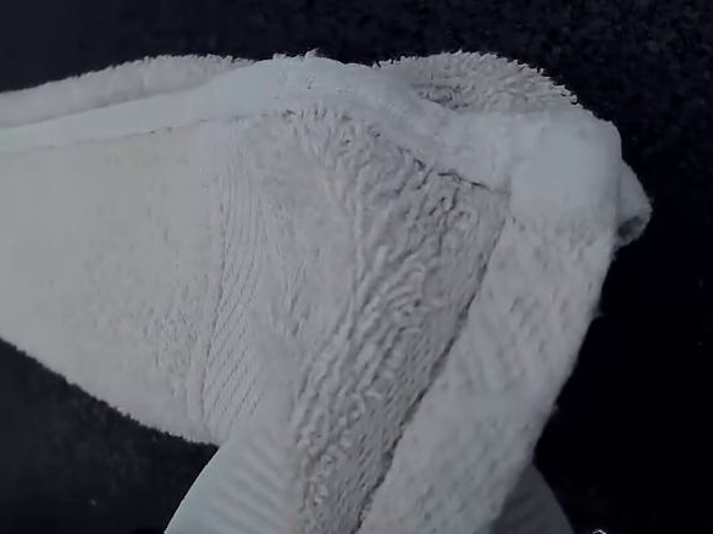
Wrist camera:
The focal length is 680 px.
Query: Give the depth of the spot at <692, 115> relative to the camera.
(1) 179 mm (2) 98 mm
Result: 2
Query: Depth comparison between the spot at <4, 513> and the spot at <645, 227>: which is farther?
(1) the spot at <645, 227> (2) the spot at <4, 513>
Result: 2
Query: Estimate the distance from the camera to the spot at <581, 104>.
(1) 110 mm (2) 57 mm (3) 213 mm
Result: 1
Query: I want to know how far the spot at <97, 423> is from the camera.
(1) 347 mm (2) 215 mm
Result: 2
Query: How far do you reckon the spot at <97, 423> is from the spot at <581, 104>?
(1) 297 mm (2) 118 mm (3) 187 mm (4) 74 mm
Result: 3
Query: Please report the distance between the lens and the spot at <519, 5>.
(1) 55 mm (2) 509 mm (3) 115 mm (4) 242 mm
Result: 3
